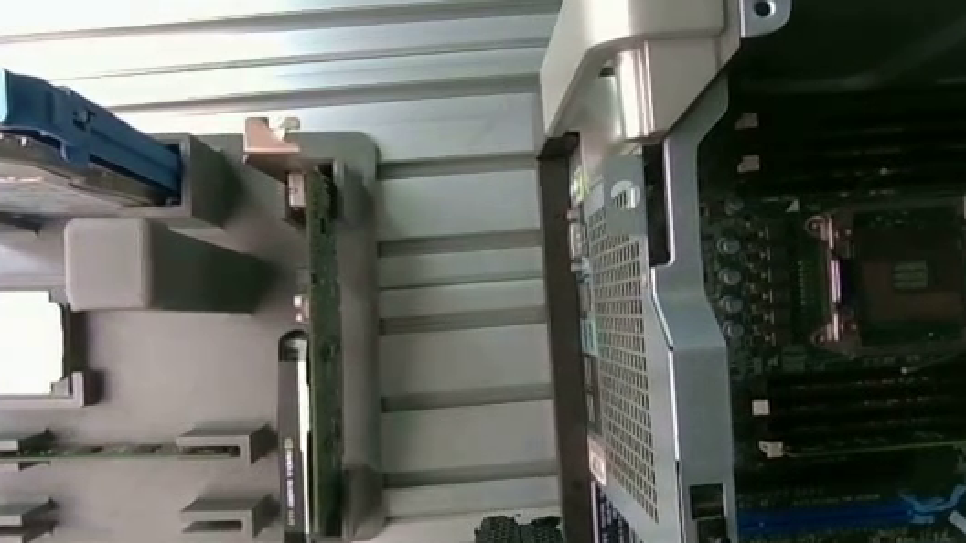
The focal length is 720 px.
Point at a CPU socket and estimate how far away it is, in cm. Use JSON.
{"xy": [910, 286], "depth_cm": 35.4}
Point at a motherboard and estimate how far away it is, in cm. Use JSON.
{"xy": [886, 227], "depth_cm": 35.3}
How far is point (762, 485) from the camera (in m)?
0.355
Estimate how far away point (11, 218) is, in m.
0.341
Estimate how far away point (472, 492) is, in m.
0.372
